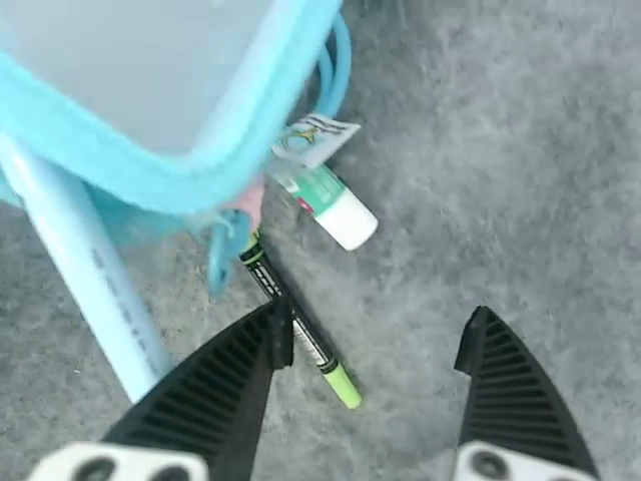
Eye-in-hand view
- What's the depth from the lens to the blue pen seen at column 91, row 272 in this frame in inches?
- 3.8 inches
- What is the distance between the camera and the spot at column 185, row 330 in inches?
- 8.7 inches
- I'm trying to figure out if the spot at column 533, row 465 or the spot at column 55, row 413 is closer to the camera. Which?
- the spot at column 533, row 465
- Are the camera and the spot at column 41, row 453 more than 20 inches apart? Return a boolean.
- false
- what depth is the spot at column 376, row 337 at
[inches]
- 9.1 inches
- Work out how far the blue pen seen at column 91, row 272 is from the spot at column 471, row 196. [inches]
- 6.7 inches
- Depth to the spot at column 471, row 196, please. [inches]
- 8.5 inches
